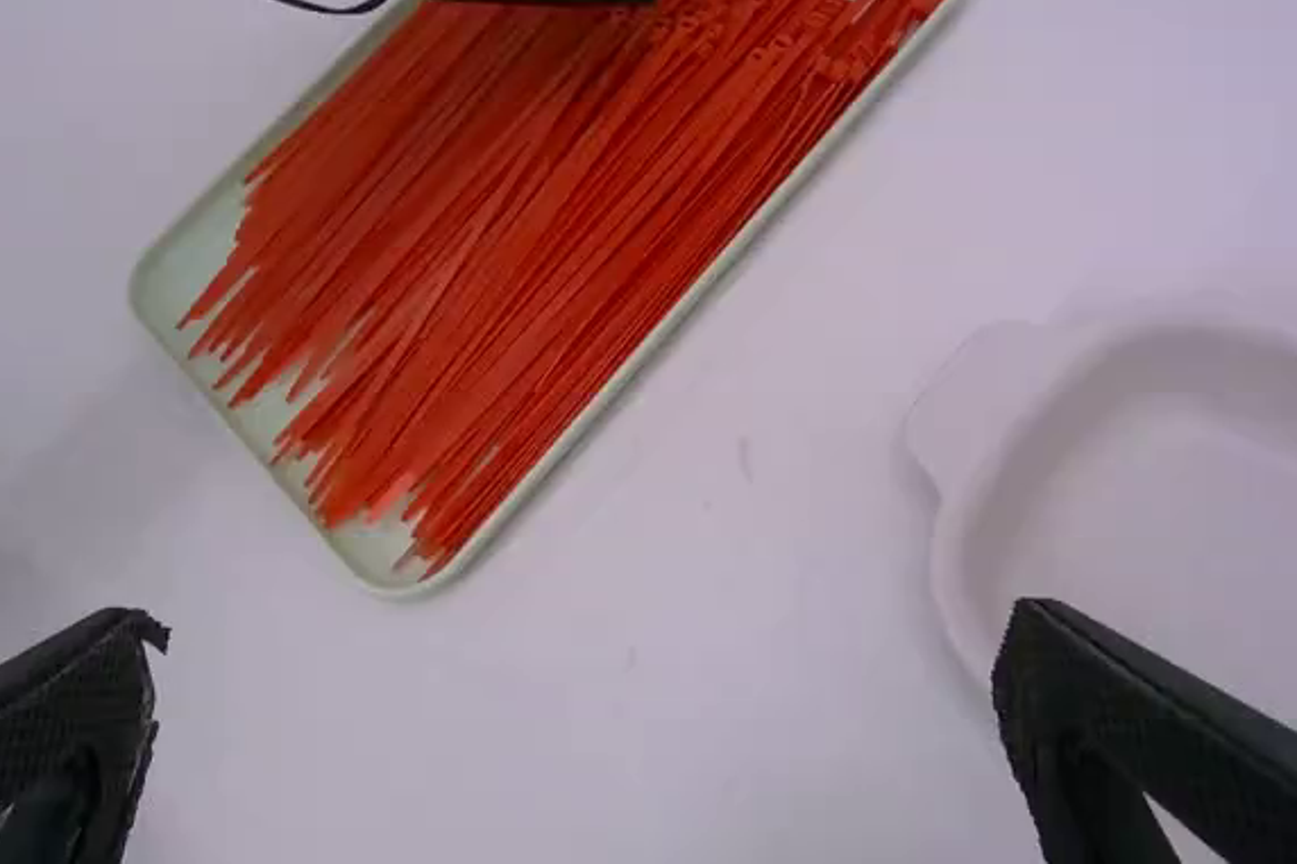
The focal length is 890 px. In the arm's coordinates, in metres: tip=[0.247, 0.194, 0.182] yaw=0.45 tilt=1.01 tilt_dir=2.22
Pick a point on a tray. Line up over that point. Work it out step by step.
Tray: at (187, 257)
Going straight down, the gripper lands at: (800, 779)
Gap right in the image ≈ -0.280 m
Gap up in the image ≈ 0.248 m
Image right, in the arm's axes = (cos(yaw), sin(yaw)) = (cos(0.45), sin(0.45)) = (0.900, 0.435)
Image up, in the arm's axes = (-sin(yaw), cos(yaw)) = (-0.435, 0.900)
Move = gap right × image right + gap up × image up = -0.280 × (0.900, 0.435) + 0.248 × (-0.435, 0.900) = (-0.360, 0.101) m
Goal = tip + move = (0.247, 0.194) + (-0.360, 0.101) = (-0.113, 0.295) m
Distance to move = √((-0.360)² + 0.101²) = 0.374 m
Lined up before the move (within 0.02 m)? 0.374 ≥ 0.02, so no
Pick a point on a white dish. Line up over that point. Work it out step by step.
White dish: at (1107, 456)
Going straight down, the gripper lands at: (800, 779)
Gap right in the image ≈ 0.109 m
Gap up in the image ≈ 0.090 m
Image right, in the arm's axes = (cos(yaw), sin(yaw)) = (cos(0.45), sin(0.45)) = (0.900, 0.435)
Image up, in the arm's axes = (-sin(yaw), cos(yaw)) = (-0.435, 0.900)
Move = gap right × image right + gap up × image up = 0.109 × (0.900, 0.435) + 0.090 × (-0.435, 0.900) = (0.059, 0.128) m
Goal = tip + move = (0.247, 0.194) + (0.059, 0.128) = (0.306, 0.322) m
Distance to move = √(0.059² + 0.128²) = 0.141 m
Lined up before the move (within 0.02 m)? 0.141 ≥ 0.02, so no
